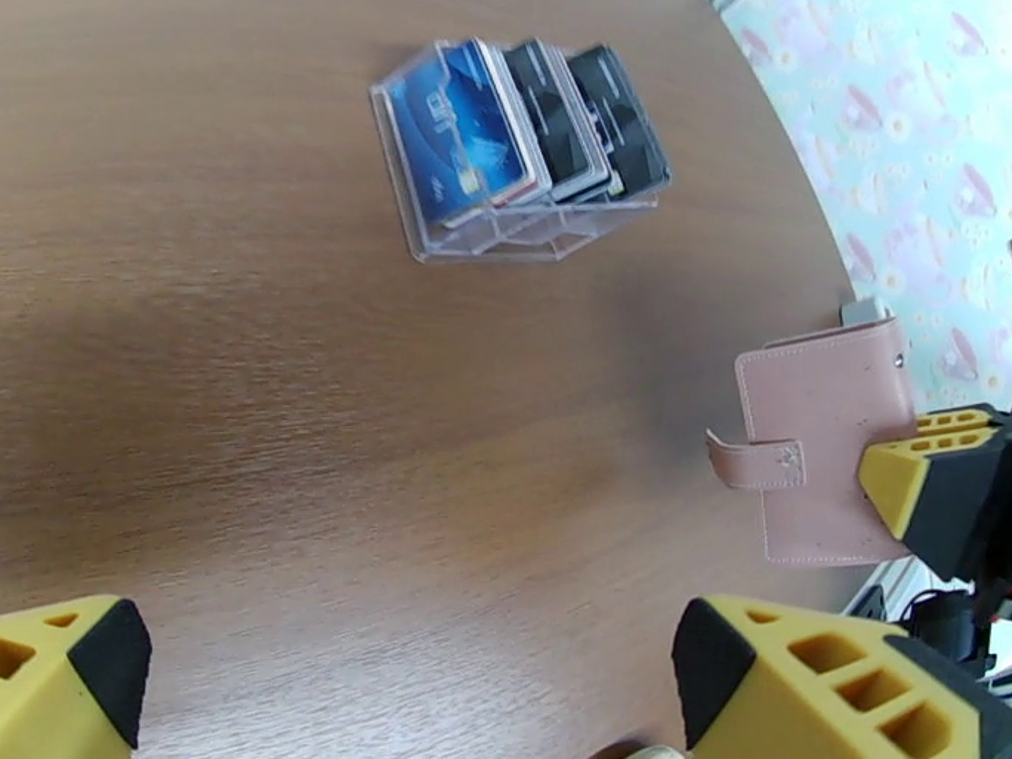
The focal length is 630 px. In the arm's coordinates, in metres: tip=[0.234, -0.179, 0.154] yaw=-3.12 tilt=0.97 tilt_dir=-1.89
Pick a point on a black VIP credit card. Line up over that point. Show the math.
Black VIP credit card: pixel (639, 163)
Where the gripper would land: (255, 596)
Error right in the image: about 0.155 m
Error up in the image: about 0.200 m
Image right, in the arm's axes = (cos(yaw), sin(yaw)) = (cos(-3.12), sin(-3.12)) = (-1.000, -0.022)
Image up, in the arm's axes = (-sin(yaw), cos(yaw)) = (0.022, -1.000)
Move = error right * image right + error up * image up = 0.155 * (-1.000, -0.022) + 0.200 * (0.022, -1.000) = (-0.151, -0.203) m
Target = tip + move = (0.234, -0.179) + (-0.151, -0.203) = (0.083, -0.382) m
Length of the move = sqrt((-0.151)^2 + (-0.203)^2) = 0.253 m
Lined up before the move (within 0.02 m)? 0.253 >= 0.02, so no
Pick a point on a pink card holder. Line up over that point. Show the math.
Pink card holder: pixel (824, 395)
Where the gripper would land: (255, 596)
Error right in the image: about 0.195 m
Error up in the image: about 0.068 m
Image right, in the arm's axes = (cos(yaw), sin(yaw)) = (cos(-3.12), sin(-3.12)) = (-1.000, -0.022)
Image up, in the arm's axes = (-sin(yaw), cos(yaw)) = (0.022, -1.000)
Move = error right * image right + error up * image up = 0.195 * (-1.000, -0.022) + 0.068 * (0.022, -1.000) = (-0.194, -0.072) m
Target = tip + move = (0.234, -0.179) + (-0.194, -0.072) = (0.040, -0.251) m
Length of the move = sqrt((-0.194)^2 + (-0.072)^2) = 0.207 m
Lined up before the move (within 0.02 m)? 0.207 >= 0.02, so no
